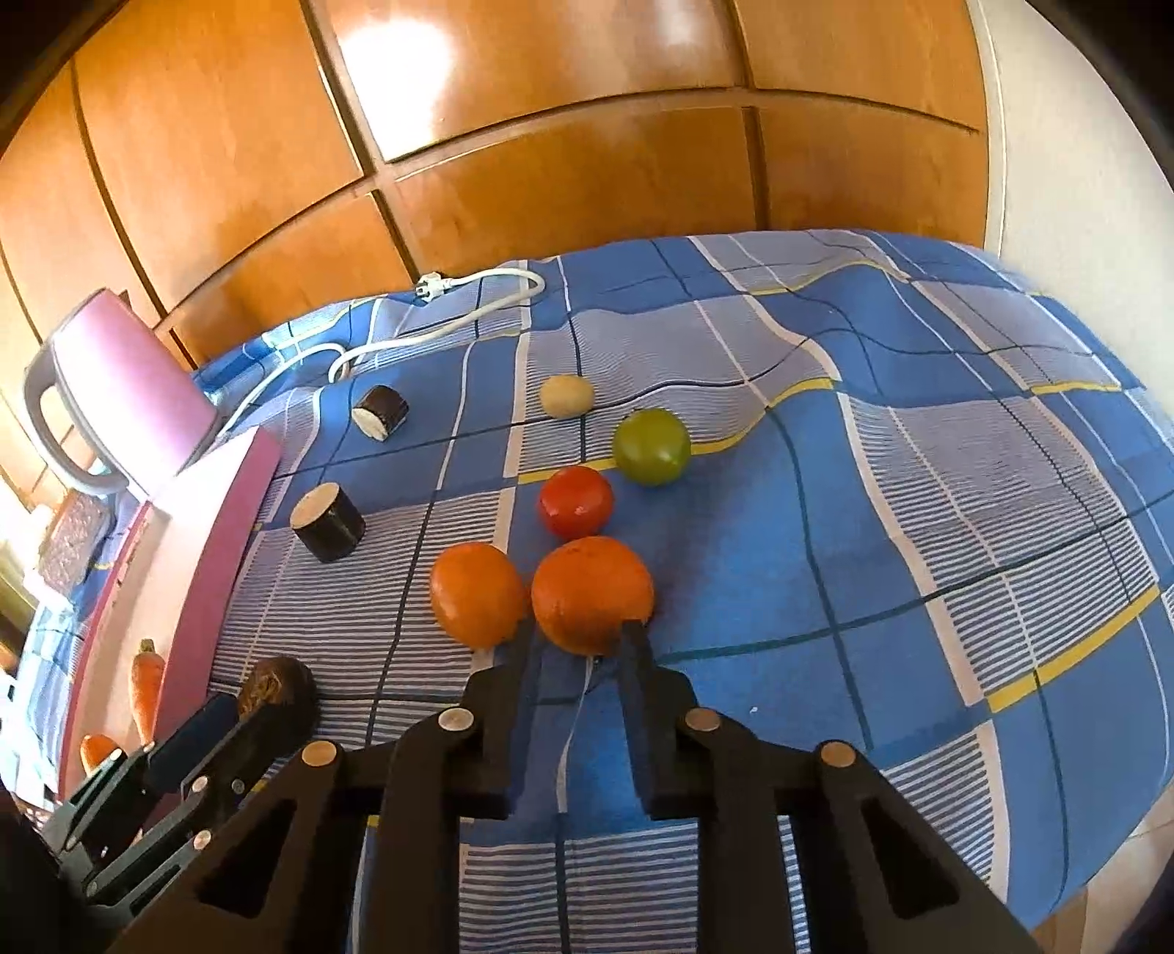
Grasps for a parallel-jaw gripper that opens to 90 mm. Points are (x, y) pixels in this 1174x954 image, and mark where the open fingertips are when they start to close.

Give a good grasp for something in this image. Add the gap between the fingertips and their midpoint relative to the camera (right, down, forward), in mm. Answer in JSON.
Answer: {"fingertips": [[532, 405], [607, 404]], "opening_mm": 44, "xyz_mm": [-5, -57, 238]}

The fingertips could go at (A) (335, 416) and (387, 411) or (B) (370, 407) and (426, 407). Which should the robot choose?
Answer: B

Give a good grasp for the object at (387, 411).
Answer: [[349, 443], [419, 393]]

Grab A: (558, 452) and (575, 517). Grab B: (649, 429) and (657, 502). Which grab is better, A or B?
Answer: B

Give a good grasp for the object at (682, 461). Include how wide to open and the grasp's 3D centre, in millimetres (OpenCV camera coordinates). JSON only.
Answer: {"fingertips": [[574, 464], [734, 450]], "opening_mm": 71, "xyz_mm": [33, -24, 194]}

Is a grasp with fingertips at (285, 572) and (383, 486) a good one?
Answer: Yes

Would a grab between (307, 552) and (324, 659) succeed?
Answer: No

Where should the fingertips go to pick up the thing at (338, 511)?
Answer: [[296, 565], [371, 495]]

